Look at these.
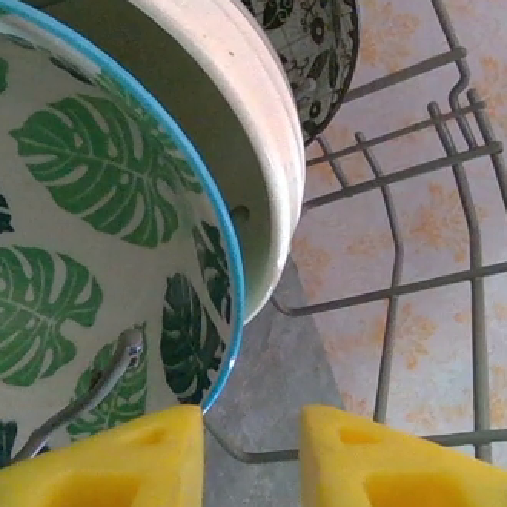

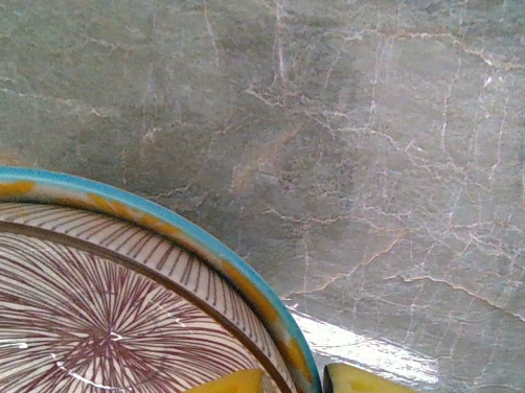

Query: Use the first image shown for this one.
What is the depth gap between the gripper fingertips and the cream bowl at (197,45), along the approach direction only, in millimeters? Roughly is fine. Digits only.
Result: 36
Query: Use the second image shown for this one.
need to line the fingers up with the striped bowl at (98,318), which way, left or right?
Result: left
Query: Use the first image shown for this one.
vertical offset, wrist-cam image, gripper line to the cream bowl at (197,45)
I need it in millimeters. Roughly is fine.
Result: 53 up
